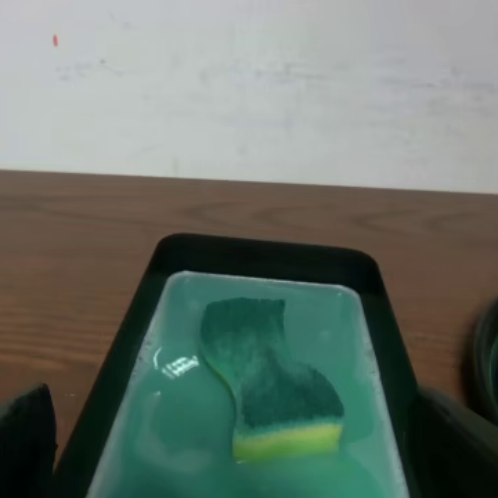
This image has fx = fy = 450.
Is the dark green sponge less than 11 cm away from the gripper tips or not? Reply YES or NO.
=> NO
